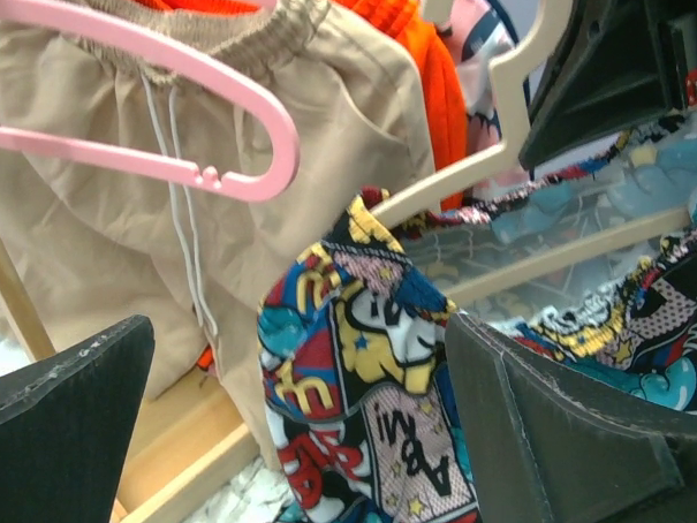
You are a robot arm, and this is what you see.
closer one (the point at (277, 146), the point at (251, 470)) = point at (277, 146)
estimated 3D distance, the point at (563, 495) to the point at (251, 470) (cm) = 53.0
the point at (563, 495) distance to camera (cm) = 8.1
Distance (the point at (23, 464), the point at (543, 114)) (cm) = 28.9
